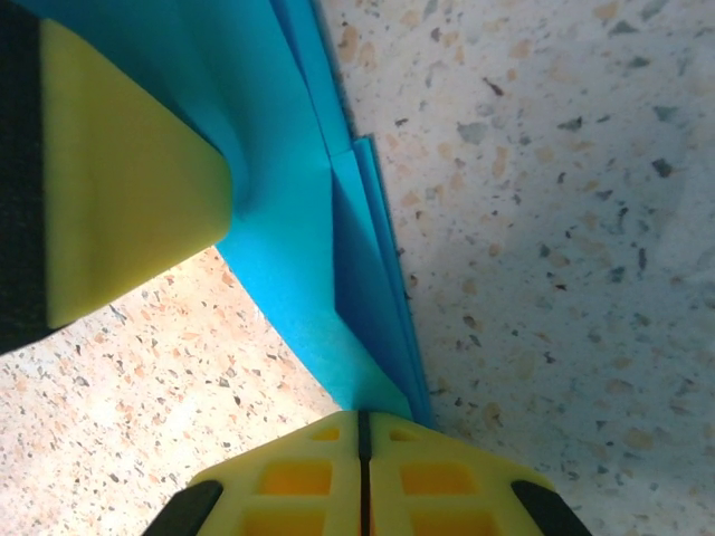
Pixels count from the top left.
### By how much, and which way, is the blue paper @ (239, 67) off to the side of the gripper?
left: 2.3 centimetres

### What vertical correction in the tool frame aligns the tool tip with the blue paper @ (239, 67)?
up: 7.1 centimetres

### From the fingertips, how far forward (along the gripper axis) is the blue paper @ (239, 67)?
2.0 centimetres

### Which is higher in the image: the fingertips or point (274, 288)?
point (274, 288)

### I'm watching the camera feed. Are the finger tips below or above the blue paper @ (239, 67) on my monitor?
below

